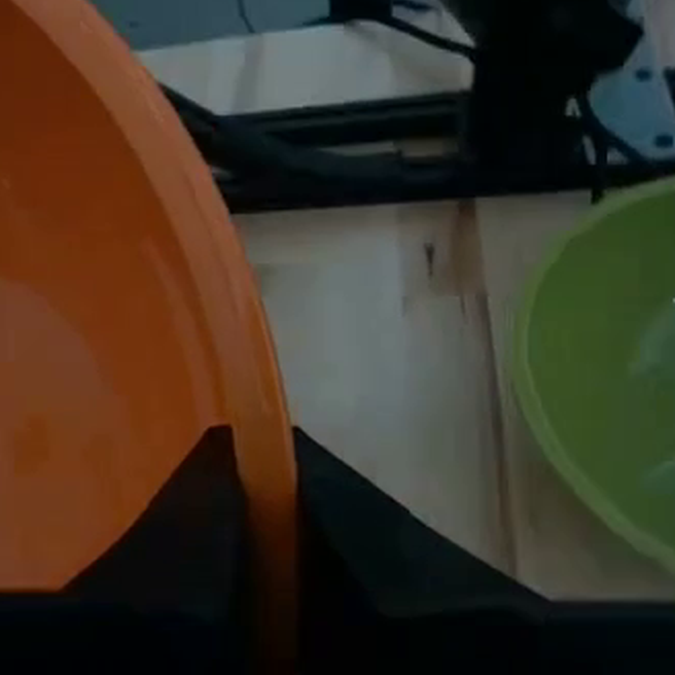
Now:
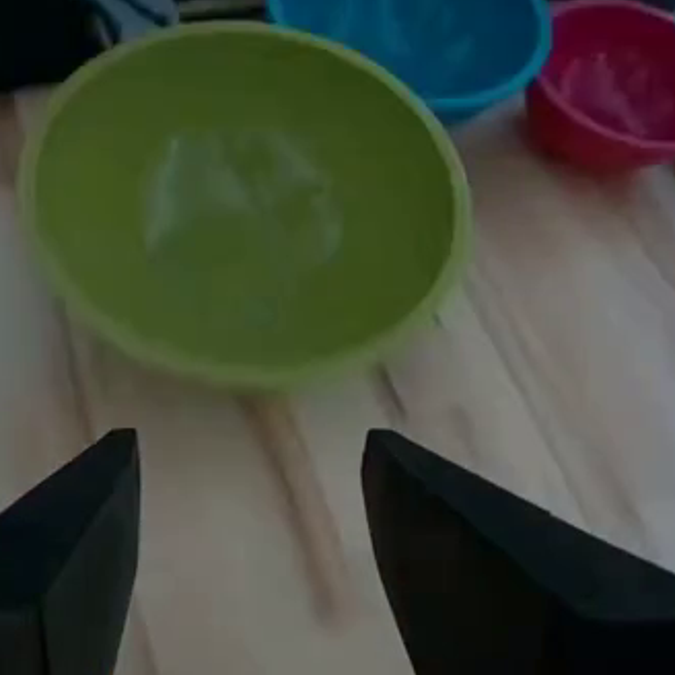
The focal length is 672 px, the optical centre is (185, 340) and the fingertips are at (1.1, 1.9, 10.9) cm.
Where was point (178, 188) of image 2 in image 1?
[673, 345]
